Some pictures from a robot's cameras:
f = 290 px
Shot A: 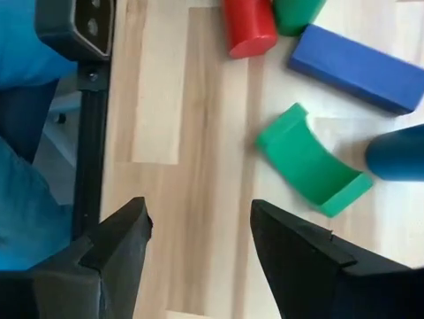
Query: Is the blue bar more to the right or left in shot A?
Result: Right.
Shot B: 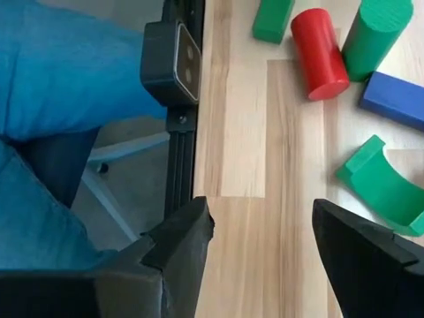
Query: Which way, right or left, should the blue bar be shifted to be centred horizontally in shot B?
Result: Left.
